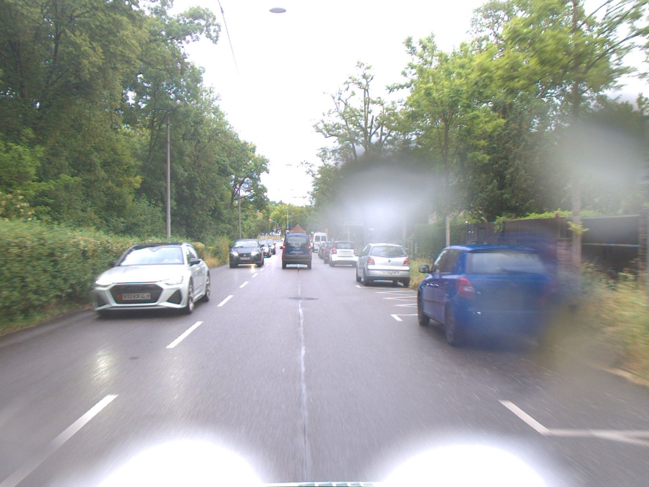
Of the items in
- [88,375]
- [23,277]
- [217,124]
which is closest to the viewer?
[88,375]

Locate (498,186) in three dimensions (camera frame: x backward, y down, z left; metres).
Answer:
(-30.07, -2.50, -7.94)

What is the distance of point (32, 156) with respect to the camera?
27.5 meters

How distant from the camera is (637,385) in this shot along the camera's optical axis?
24.2 feet

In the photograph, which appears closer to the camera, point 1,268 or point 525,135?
point 1,268

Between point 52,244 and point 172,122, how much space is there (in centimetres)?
4698

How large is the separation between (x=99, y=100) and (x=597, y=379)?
30941mm

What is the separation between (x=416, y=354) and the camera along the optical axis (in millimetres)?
9005

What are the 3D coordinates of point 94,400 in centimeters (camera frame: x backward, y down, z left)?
(-626, 143, 221)

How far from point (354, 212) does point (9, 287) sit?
50968 mm

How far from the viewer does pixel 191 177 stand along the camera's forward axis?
2441 inches

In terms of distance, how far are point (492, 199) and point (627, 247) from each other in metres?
12.2

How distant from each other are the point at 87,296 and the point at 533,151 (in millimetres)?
21612

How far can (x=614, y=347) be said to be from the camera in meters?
8.45

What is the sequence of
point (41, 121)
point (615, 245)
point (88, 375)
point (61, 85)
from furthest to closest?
1. point (61, 85)
2. point (41, 121)
3. point (615, 245)
4. point (88, 375)

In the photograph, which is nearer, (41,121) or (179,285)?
(179,285)

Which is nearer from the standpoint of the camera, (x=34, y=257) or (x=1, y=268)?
(x=1, y=268)

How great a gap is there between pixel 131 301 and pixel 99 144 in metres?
30.9

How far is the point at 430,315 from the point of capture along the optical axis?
11971 mm

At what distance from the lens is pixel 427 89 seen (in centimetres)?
1978

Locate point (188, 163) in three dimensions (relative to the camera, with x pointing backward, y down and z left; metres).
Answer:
(-67.65, -7.88, 14.06)

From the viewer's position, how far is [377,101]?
167 feet

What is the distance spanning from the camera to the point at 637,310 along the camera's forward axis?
9366 mm
